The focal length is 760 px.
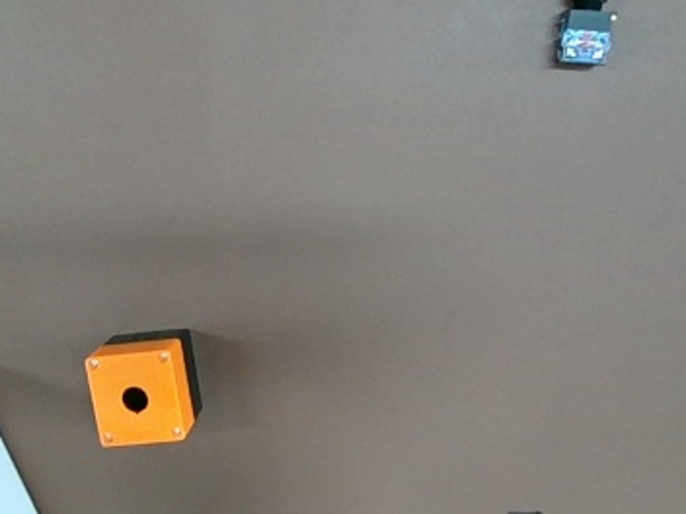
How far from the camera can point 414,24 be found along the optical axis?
23.56 inches

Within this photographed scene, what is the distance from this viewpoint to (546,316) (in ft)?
2.095

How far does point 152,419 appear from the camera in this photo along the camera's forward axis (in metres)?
0.614

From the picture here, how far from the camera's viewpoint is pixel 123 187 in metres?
0.641

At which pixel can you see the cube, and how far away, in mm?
(141, 390), 622 mm

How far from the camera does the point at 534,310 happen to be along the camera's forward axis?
63.8 cm

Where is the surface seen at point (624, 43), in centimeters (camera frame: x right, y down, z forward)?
(22.1, -16.7, 59.1)

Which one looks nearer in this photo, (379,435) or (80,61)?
(80,61)

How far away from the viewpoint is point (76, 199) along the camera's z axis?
2.117 ft

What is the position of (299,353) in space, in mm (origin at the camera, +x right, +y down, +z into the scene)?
(-38, 84, 660)

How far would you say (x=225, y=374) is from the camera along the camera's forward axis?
668 millimetres

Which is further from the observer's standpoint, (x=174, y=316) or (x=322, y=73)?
(x=174, y=316)

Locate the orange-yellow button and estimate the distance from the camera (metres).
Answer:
[589,8], 0.568 metres

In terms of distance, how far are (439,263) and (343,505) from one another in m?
0.240

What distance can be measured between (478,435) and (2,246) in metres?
0.450

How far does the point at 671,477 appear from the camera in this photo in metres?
0.660

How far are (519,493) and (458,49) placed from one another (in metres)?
0.388

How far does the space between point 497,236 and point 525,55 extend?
0.147m
